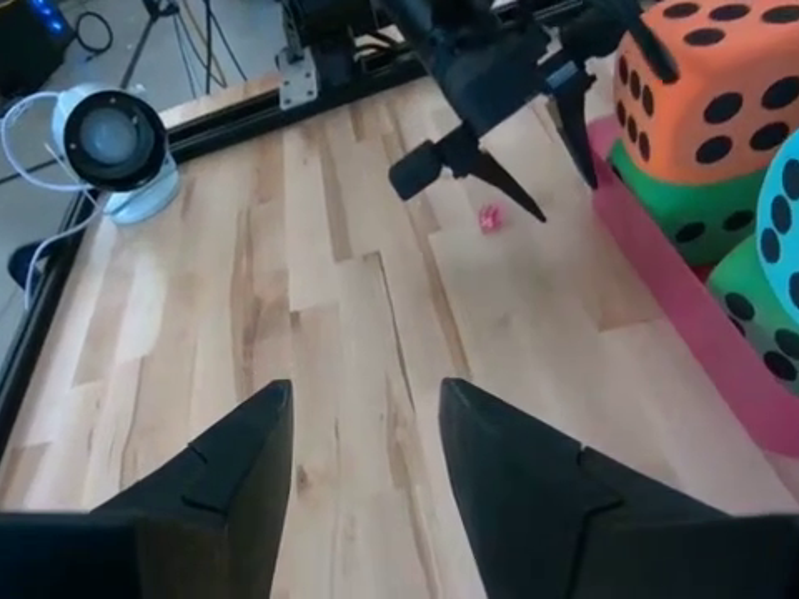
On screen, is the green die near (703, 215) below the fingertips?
No

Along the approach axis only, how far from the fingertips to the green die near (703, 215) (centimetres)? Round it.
23 cm

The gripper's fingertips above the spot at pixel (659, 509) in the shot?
Yes

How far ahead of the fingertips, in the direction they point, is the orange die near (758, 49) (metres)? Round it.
0.18 m

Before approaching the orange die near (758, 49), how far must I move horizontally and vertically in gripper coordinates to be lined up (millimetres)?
196 mm right, then 83 mm up

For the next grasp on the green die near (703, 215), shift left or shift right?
Right

